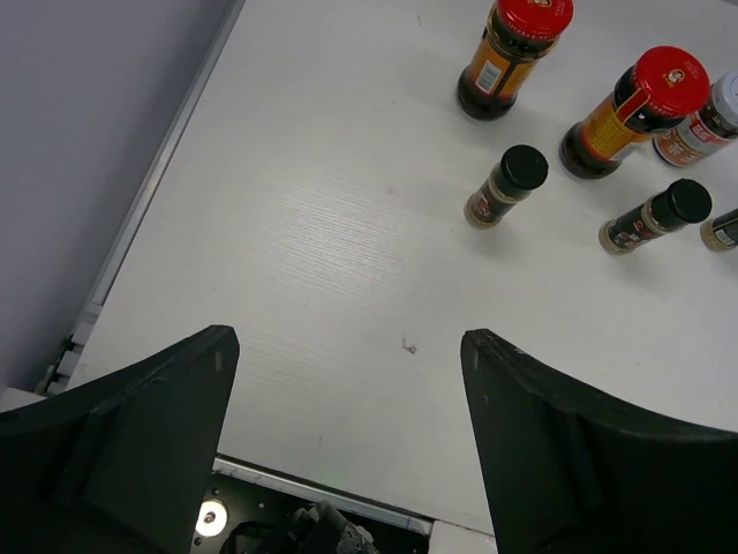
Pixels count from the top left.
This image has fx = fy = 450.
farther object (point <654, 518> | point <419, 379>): point <419, 379>
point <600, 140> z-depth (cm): 43
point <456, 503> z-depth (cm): 40
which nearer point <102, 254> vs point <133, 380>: point <133, 380>
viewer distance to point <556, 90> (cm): 51
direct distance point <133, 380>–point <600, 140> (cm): 46
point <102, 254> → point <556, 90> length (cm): 52
